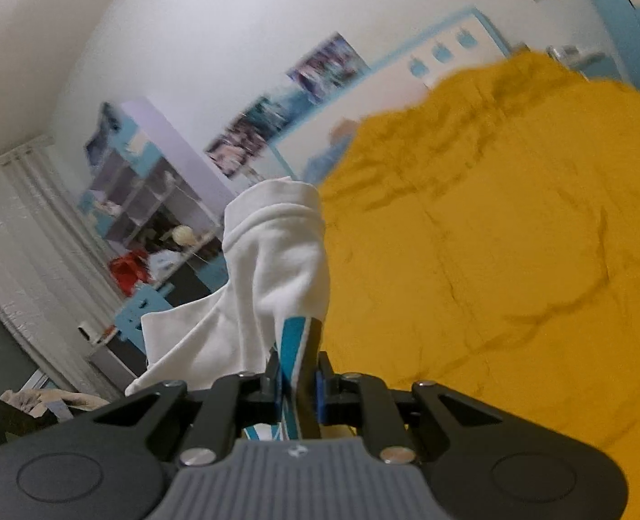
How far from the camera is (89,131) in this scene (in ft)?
8.044

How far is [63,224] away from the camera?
2.503 metres

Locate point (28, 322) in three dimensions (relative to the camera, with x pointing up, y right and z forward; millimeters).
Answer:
(-462, -2307, 1935)

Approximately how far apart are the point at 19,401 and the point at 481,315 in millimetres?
2544

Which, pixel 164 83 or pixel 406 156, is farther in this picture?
pixel 164 83

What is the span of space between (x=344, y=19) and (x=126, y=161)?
1.837 meters

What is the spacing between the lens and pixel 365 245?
919 mm

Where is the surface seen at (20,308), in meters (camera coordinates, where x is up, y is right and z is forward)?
(-0.348, -2.385, 1.910)

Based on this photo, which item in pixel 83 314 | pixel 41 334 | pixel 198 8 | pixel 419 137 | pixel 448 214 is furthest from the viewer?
pixel 83 314

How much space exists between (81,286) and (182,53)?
2107 mm

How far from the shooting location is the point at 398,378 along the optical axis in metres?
0.438

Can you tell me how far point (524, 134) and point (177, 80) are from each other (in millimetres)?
2227

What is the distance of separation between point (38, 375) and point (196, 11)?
115.45 inches

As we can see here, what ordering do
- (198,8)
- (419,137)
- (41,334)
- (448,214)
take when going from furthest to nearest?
(41,334) > (198,8) > (419,137) > (448,214)

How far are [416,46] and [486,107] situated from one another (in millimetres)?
754

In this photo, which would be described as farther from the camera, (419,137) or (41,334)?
(41,334)

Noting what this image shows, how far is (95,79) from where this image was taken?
7.039 ft

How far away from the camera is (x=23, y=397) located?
1.478 m

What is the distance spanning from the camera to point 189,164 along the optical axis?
2271 mm

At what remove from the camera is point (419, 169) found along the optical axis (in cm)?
112.5

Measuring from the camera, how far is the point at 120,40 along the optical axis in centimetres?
191.3

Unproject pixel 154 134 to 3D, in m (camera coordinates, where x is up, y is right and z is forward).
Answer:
(0.916, -1.162, 2.107)
